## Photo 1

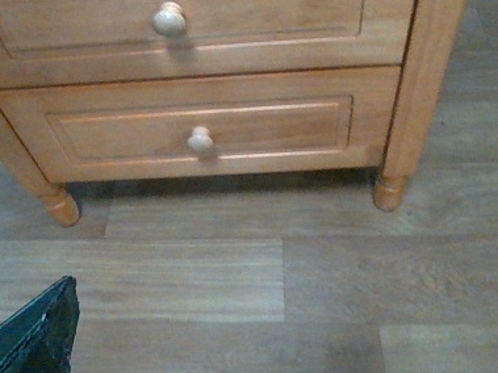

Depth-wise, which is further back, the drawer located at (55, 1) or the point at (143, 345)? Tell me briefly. The point at (143, 345), by depth.
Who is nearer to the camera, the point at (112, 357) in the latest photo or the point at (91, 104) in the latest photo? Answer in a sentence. The point at (91, 104) in the latest photo is closer to the camera.
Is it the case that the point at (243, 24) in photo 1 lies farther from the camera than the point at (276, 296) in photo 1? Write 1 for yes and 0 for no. 0
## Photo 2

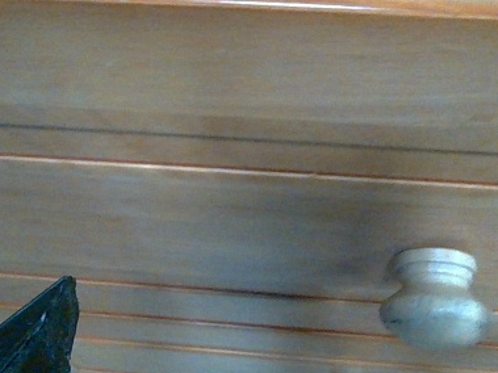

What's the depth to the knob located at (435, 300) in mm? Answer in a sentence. The knob located at (435, 300) sits about 110 mm away.
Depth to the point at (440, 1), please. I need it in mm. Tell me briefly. Close to 65 mm.
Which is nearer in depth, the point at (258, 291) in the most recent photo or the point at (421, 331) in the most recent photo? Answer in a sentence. The point at (421, 331) in the most recent photo is closer to the camera.
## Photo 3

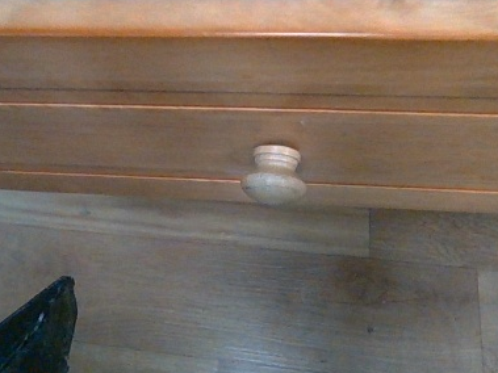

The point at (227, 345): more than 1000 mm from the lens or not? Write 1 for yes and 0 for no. 0
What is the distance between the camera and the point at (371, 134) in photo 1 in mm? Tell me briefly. Roughly 522 mm from the viewpoint.
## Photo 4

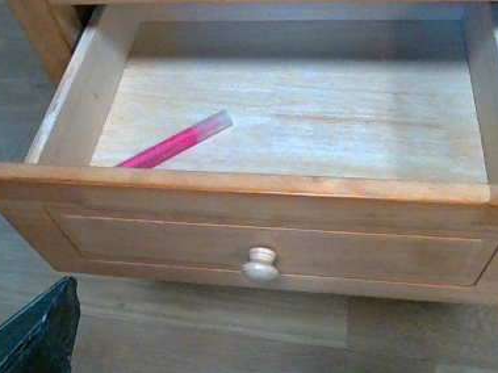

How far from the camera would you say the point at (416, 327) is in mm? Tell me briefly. About 643 mm.
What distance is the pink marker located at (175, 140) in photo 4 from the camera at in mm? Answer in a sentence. The pink marker located at (175, 140) in photo 4 sits about 445 mm away.
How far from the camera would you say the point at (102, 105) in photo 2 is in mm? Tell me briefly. Estimated at 86 mm.
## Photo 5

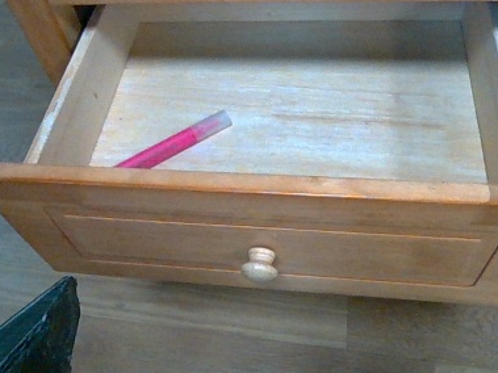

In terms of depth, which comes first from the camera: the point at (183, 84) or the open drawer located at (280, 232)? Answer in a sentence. The open drawer located at (280, 232) is in front.
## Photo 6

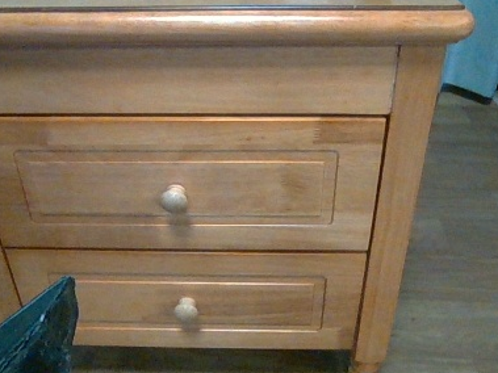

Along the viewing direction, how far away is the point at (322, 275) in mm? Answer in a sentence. That's 540 mm.
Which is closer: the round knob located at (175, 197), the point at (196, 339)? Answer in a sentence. I'd say the round knob located at (175, 197).
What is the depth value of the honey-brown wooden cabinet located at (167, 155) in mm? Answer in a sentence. The depth is 466 mm.
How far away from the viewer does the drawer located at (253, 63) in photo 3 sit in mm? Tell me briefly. Roughly 150 mm from the viewpoint.
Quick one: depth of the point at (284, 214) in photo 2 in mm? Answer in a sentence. Its depth is about 111 mm.
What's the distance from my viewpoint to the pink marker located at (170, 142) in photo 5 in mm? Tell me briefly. 445 mm from the camera.
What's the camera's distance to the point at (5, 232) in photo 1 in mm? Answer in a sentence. The camera is 684 mm from the point at (5, 232) in photo 1.
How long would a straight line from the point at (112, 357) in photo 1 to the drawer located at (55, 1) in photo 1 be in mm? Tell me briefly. About 378 mm, straight-line.
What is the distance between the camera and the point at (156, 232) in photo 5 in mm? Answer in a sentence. The point at (156, 232) in photo 5 sits about 353 mm away.
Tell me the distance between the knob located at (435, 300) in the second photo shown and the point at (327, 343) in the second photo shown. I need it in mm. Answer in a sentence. It's about 89 mm.
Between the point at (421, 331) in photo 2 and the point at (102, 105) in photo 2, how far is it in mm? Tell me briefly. Just about 81 mm.
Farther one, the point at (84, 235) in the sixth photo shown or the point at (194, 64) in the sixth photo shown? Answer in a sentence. The point at (84, 235) in the sixth photo shown lies farther out.
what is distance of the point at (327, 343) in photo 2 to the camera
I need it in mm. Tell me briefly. Roughly 192 mm from the viewpoint.
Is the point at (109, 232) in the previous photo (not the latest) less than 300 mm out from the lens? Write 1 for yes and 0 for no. 0
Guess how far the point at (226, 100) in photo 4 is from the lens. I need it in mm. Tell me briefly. 479 mm or so.
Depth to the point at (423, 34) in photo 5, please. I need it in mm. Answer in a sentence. Its depth is about 500 mm.
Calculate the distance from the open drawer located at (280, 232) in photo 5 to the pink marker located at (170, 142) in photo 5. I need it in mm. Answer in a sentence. That's roughly 158 mm.
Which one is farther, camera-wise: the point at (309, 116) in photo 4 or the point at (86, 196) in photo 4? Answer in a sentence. The farther one is the point at (309, 116) in photo 4.
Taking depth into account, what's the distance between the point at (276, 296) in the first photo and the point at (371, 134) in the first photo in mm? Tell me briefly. roughly 214 mm
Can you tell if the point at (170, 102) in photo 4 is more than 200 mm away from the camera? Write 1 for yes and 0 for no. 1
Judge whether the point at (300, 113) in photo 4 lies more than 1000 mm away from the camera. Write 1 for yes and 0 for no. 0
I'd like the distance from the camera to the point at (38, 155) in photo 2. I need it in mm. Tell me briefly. Maybe 100 mm.
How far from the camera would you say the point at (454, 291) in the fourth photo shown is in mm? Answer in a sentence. I'd estimate 374 mm.
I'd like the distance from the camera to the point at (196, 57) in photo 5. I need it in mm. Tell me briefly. Somewhere near 513 mm.
